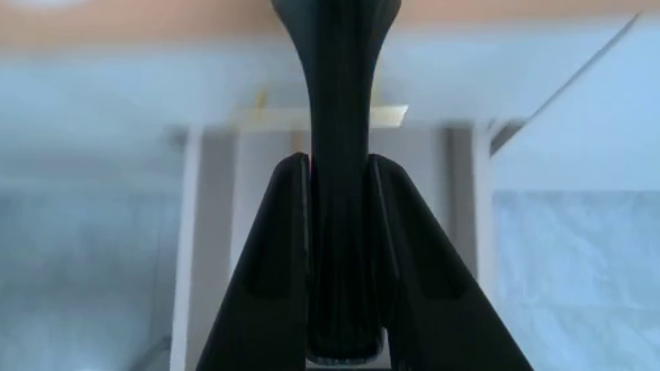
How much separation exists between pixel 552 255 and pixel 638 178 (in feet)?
0.72

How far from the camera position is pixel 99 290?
1.02 metres

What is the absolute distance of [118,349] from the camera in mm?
1013

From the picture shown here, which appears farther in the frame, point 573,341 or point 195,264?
point 573,341

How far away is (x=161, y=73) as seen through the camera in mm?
318

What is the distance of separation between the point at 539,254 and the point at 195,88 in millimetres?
788

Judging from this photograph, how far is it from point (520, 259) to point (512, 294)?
0.07m

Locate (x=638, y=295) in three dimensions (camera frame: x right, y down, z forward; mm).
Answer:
(596, 214, 857)

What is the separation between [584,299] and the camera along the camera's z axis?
869mm

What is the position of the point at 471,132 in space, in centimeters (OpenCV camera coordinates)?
(15.1, -5.7, 46.7)

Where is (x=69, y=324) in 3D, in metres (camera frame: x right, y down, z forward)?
(-0.652, 0.350, 1.033)

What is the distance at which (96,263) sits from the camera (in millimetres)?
1023

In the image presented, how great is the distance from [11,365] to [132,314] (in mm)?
385

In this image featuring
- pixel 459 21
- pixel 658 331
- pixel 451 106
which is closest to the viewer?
pixel 459 21

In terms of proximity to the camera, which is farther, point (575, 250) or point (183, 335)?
point (575, 250)

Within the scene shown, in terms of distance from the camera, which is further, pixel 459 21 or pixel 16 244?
pixel 16 244

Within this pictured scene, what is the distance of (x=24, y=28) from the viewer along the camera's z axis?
0.25 m

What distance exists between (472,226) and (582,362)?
0.61 meters

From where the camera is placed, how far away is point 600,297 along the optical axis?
865 mm

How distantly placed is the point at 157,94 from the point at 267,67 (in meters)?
0.12

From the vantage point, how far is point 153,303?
39.35 inches

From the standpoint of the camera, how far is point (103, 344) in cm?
102.0

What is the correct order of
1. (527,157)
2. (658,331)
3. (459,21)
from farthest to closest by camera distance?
(658,331)
(527,157)
(459,21)
